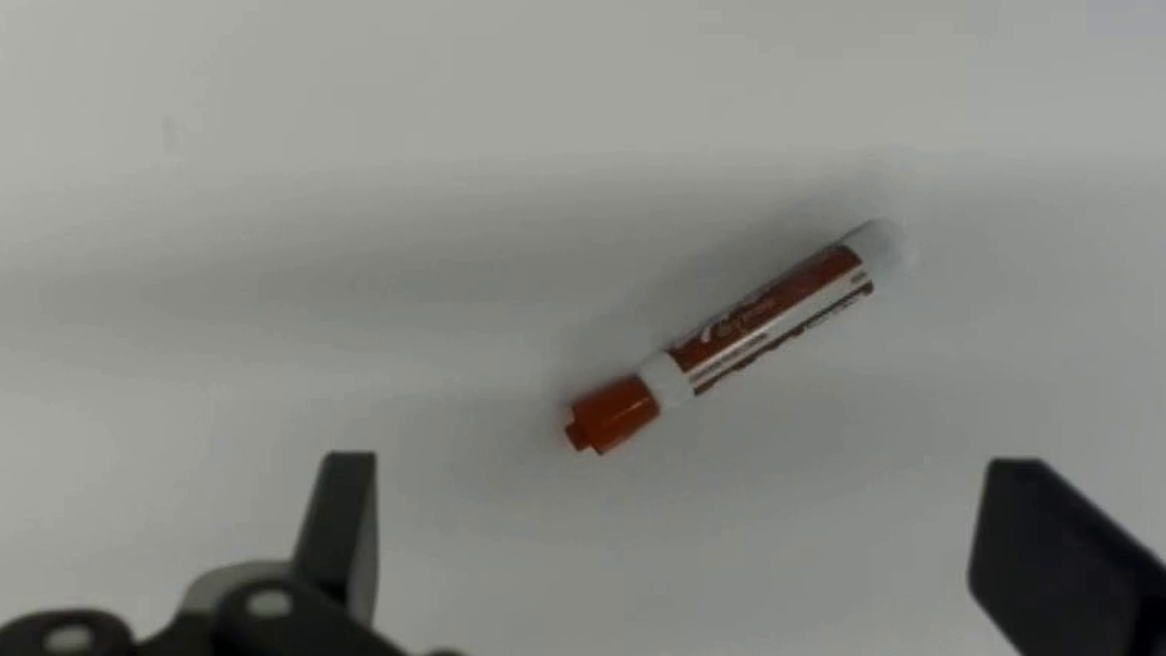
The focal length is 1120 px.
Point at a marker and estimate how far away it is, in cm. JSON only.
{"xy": [836, 277], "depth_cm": 34.8}
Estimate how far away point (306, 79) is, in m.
0.294
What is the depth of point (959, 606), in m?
0.425
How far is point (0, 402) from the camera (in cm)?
30.6
